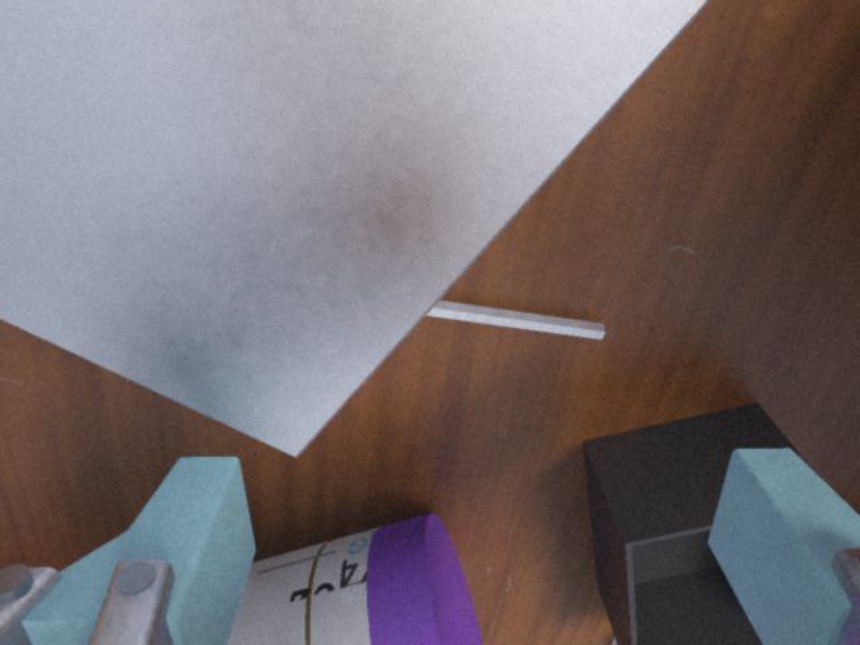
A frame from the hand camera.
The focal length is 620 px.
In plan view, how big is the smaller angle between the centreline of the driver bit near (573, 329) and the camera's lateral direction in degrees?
12 deg
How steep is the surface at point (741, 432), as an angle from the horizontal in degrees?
90 deg
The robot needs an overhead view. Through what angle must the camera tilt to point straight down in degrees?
33 deg
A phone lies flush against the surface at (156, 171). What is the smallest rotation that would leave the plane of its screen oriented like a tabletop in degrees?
0 deg
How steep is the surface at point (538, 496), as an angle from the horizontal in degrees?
0 deg
